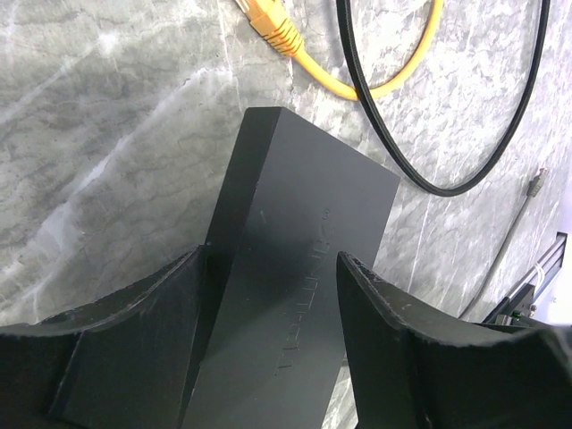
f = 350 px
Measured in 3D, the distance from pixel (211,147) to pixel (239,344) is 86 millimeters.
Measured in 3D, the distance from pixel (97,350) to pixel (258,270) is 88 millimeters.
Measured in 3D, the distance from pixel (46,115) to pixel (379,133) is 166 millimeters.
As far as I can tell, pixel (379,133) is 209 millimeters from the camera.
